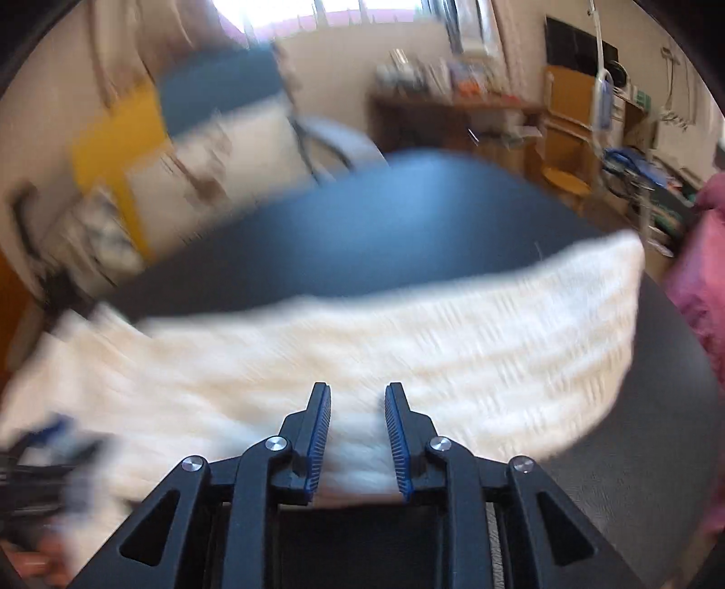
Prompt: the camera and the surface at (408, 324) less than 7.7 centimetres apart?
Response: No.

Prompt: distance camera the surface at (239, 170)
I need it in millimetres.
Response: Approximately 609 millimetres.

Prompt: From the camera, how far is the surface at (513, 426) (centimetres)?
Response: Approximately 11.7 centimetres.

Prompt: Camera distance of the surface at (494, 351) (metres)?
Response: Approximately 0.148 metres.

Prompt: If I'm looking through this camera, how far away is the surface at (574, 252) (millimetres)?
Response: Approximately 188 millimetres.

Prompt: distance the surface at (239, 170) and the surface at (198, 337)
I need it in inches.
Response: Approximately 23.8 inches.

